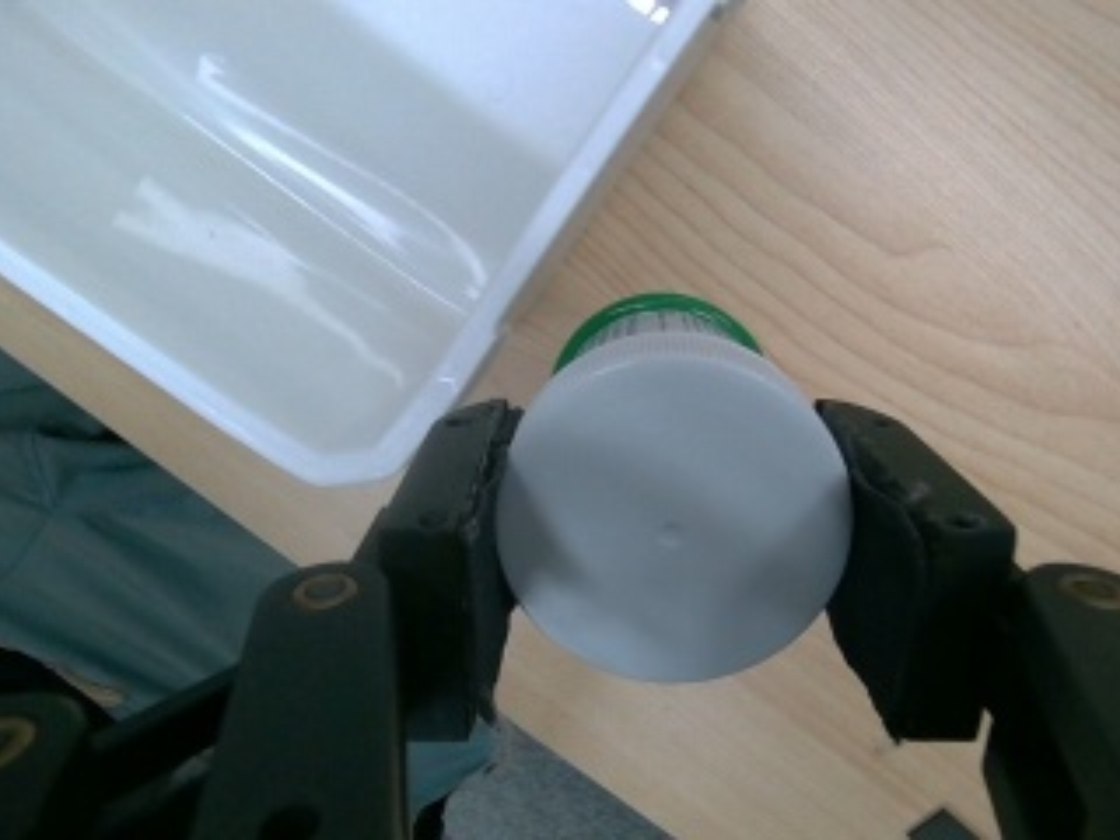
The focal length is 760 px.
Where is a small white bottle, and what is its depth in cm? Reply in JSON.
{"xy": [677, 523], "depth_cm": 8.5}
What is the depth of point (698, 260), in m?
0.27
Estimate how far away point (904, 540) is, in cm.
7.4
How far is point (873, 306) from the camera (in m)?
0.26
